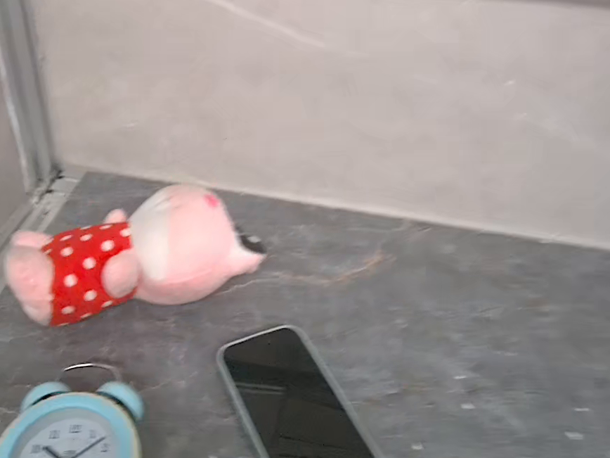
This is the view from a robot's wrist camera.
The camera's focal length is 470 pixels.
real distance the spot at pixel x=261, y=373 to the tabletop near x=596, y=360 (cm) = 28.5
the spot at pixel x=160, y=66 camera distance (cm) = 49.5
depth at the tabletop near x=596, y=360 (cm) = 44.6
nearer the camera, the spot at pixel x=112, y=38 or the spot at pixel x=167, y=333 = spot at pixel x=167, y=333
